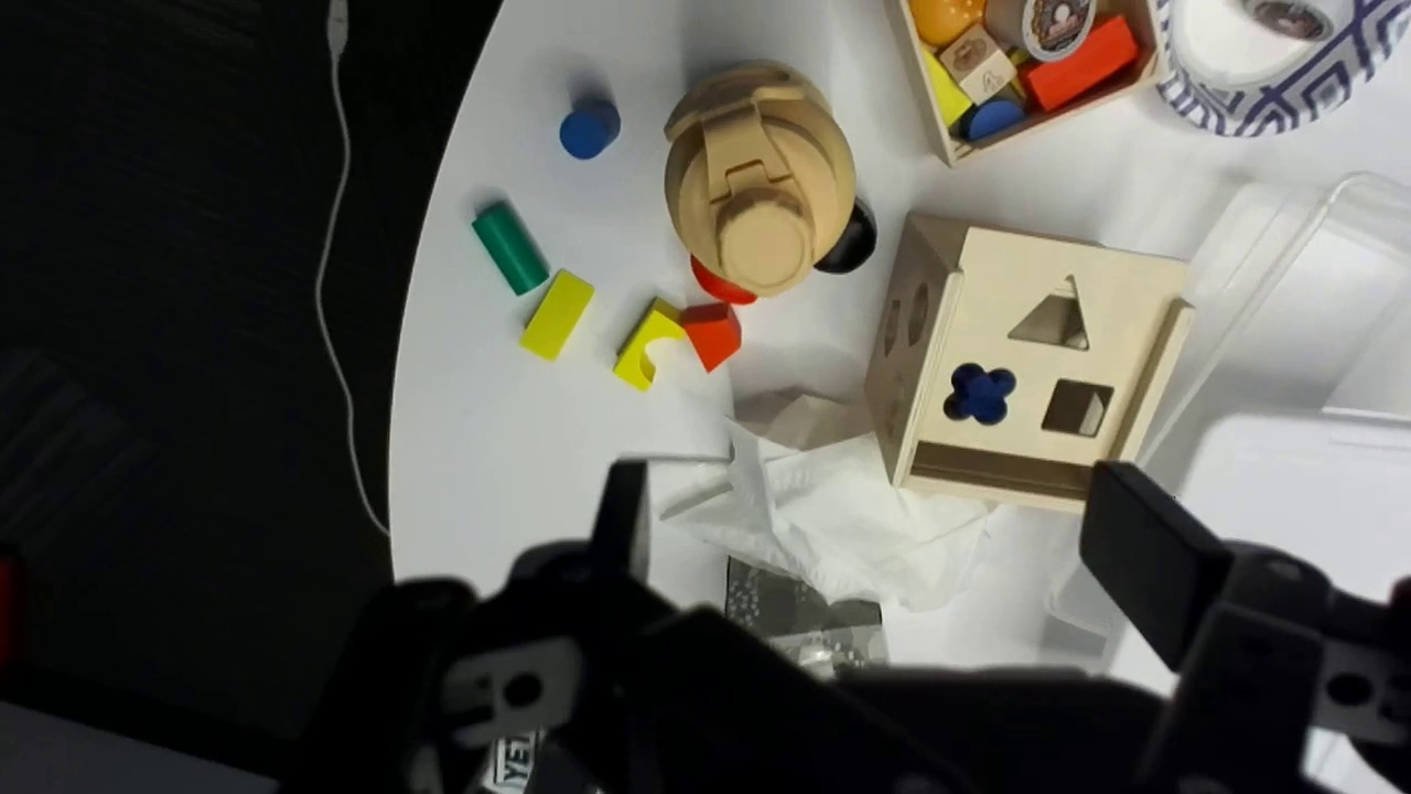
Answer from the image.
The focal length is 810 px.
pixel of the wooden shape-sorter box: (1026, 364)
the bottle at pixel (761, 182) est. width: 3 in
